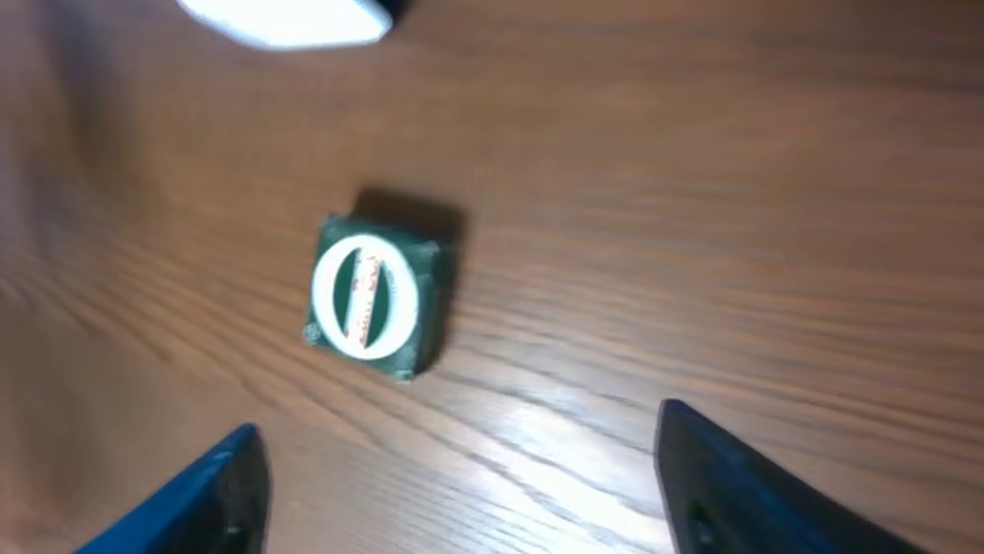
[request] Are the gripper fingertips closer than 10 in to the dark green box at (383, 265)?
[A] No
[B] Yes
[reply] [B]
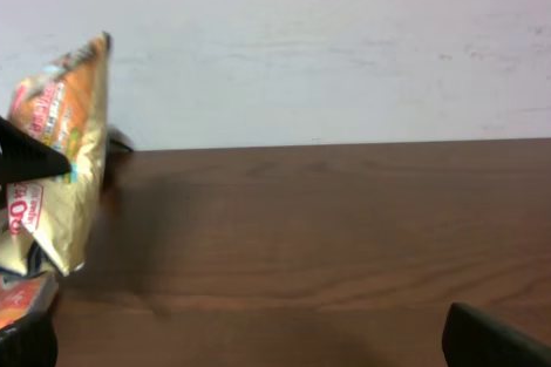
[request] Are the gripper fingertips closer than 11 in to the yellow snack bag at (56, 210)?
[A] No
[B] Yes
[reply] [B]
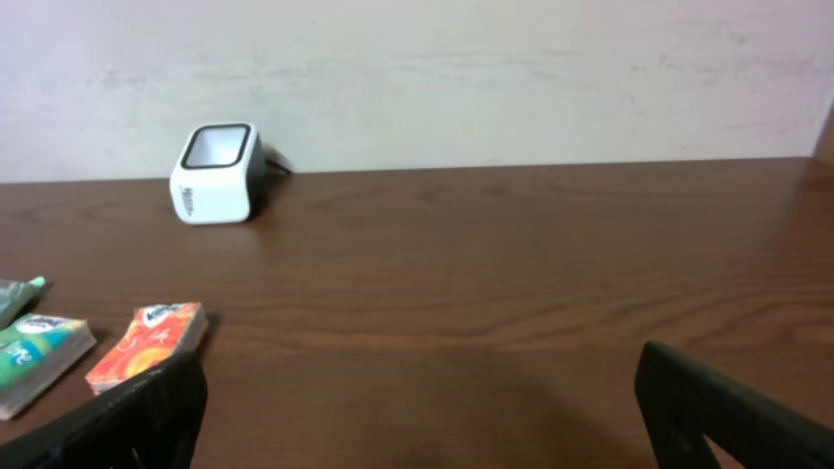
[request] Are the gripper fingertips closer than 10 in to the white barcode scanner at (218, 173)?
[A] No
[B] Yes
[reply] [A]
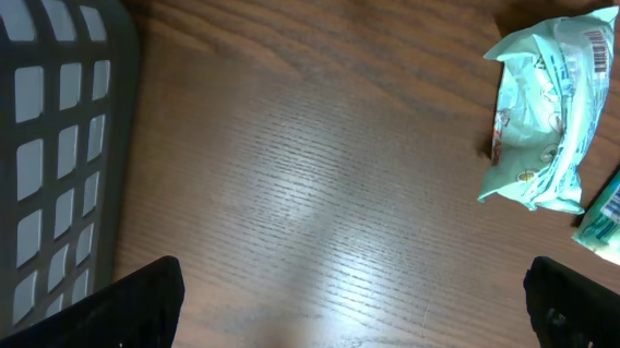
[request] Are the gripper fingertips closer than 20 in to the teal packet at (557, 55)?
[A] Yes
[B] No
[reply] [A]
